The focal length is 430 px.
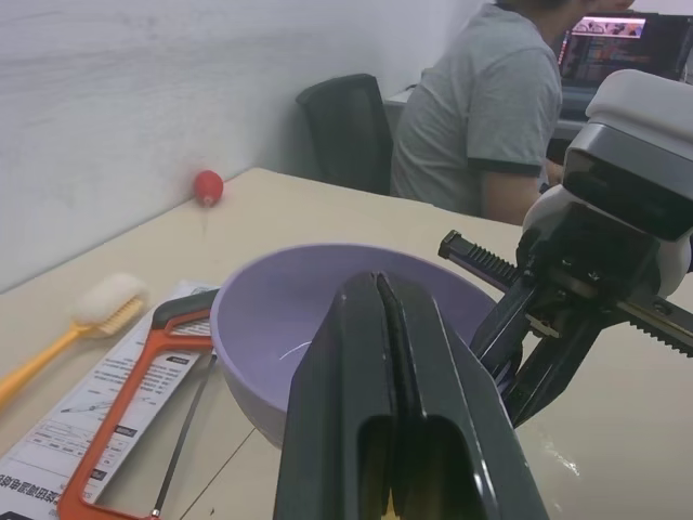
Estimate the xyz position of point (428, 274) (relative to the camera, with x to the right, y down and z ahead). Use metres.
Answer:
(0.048, 0.008, 0.244)

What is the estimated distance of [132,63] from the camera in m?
0.618

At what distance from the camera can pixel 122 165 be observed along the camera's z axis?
0.644m

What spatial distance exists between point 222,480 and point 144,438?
0.262 feet

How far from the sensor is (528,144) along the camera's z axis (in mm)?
772

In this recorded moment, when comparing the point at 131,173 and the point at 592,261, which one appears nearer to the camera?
the point at 592,261

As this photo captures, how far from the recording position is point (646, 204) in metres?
0.128

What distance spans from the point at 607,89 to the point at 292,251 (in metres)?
0.164

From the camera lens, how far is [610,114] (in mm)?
126

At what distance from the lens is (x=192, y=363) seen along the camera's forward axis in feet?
1.290

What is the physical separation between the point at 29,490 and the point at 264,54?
30.85 inches

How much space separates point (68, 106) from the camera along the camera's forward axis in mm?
557

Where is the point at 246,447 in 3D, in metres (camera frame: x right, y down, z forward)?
(-0.075, 0.145, 0.330)

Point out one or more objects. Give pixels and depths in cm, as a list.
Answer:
- yellow-handled brush (97, 308): 44.2 cm
- person (487, 98): 79.1 cm
- red-framed hacksaw (162, 348): 40.5 cm

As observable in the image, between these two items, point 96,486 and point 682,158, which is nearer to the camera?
point 682,158

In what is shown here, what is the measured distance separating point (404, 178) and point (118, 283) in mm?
638

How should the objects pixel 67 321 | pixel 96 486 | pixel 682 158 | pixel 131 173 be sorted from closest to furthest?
1. pixel 682 158
2. pixel 96 486
3. pixel 67 321
4. pixel 131 173

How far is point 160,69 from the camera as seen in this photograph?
0.660 m
